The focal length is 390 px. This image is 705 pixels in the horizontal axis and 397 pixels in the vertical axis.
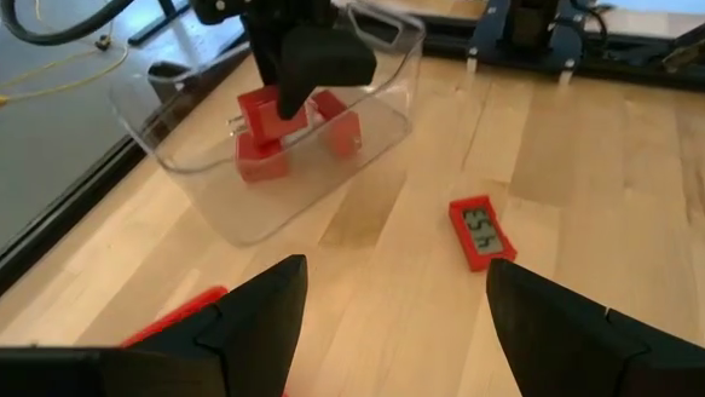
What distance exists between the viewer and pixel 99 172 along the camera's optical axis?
0.410m

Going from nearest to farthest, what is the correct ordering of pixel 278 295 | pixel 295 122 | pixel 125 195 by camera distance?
pixel 278 295, pixel 295 122, pixel 125 195

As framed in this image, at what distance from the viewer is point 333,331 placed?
0.947 feet

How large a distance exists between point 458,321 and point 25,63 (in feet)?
10.821

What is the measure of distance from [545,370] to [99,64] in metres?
2.995

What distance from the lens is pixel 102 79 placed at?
2337mm

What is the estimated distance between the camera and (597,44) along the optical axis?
1.471ft

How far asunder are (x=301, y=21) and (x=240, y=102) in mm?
102

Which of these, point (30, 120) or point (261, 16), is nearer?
point (261, 16)

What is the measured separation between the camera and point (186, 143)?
448 millimetres

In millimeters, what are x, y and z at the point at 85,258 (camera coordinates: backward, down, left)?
(-357, 55, 244)

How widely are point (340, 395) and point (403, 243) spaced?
12.8 cm

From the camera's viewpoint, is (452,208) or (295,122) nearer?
(452,208)

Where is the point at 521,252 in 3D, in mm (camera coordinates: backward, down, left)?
(-314, 44, -137)

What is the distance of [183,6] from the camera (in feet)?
9.365

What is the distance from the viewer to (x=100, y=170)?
1.350ft

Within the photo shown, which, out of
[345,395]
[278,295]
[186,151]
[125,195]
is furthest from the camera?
[186,151]

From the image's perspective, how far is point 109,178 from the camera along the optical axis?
41.2cm

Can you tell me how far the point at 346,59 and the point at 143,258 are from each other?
0.250 m

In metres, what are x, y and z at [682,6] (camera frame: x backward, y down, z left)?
(-0.527, -0.262, -0.451)

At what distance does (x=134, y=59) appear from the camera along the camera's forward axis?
245.4 centimetres

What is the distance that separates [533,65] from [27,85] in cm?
295.5

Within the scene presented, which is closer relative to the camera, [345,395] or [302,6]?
[345,395]
